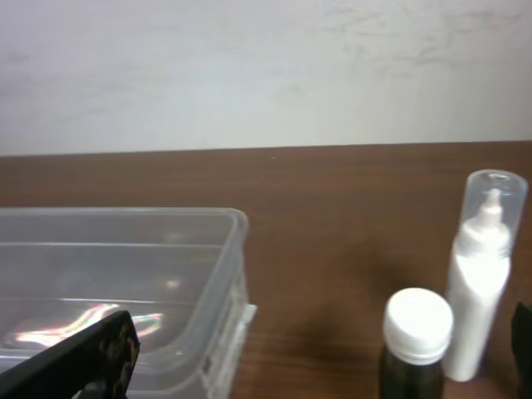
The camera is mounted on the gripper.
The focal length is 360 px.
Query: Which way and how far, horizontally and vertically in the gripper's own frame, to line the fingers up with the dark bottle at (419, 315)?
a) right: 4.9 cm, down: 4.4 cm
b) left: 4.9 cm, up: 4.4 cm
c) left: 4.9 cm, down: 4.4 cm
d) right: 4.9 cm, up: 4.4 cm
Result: a
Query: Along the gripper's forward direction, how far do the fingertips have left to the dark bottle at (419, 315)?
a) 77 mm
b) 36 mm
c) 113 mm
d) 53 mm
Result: d
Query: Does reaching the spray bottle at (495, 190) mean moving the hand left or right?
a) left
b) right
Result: b
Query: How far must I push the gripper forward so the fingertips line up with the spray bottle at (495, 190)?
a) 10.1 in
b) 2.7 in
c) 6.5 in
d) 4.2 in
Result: d
